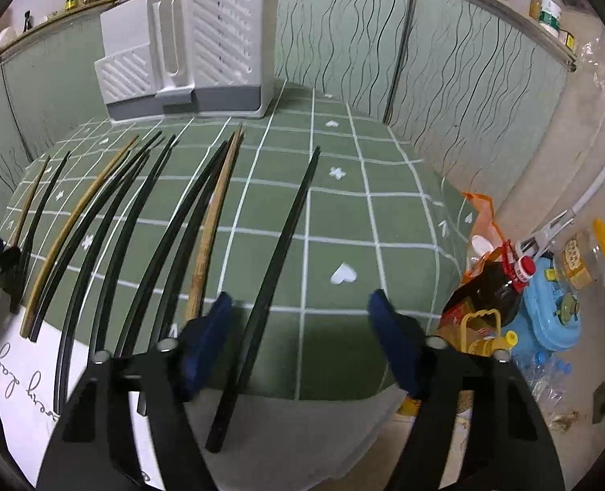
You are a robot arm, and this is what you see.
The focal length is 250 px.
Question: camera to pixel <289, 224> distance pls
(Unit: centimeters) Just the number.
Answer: 16.6

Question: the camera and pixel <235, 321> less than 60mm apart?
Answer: nope

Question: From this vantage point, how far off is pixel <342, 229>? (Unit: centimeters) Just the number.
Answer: 16.7

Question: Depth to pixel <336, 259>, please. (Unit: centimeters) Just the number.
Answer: 15.3

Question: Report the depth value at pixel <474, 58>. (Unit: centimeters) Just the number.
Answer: 30.6

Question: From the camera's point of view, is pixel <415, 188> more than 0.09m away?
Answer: yep

